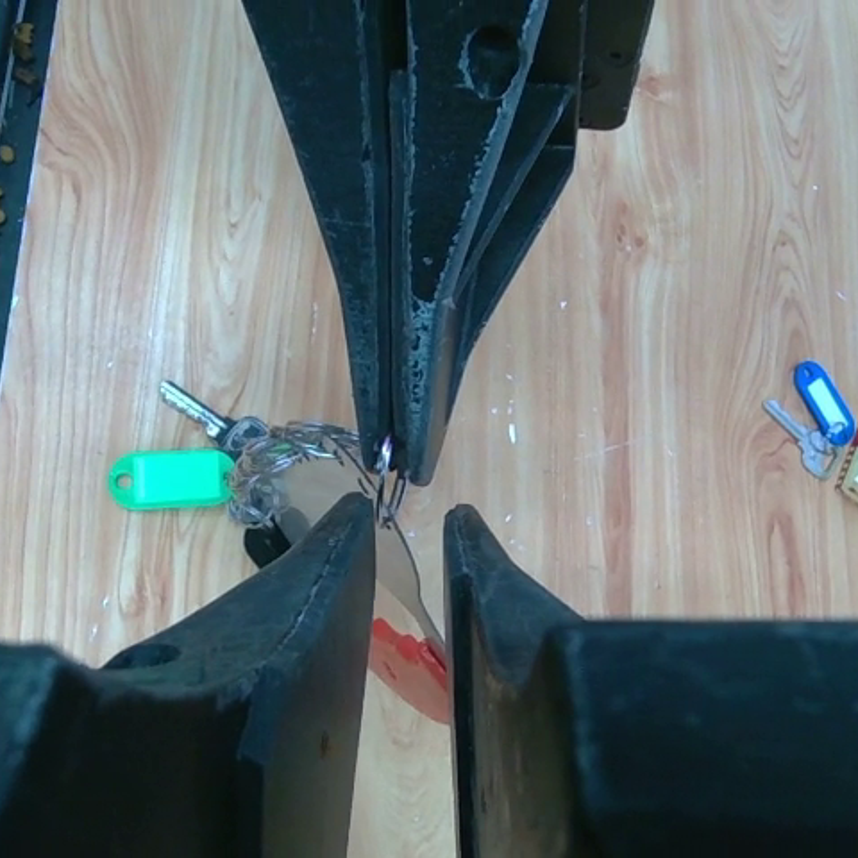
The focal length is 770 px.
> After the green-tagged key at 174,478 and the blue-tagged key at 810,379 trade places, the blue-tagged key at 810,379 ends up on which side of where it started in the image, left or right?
left
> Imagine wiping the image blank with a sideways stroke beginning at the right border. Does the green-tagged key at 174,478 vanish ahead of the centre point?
no
